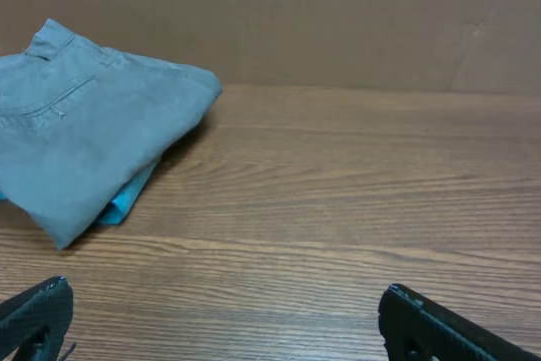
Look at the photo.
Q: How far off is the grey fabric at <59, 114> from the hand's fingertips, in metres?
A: 0.318 m.
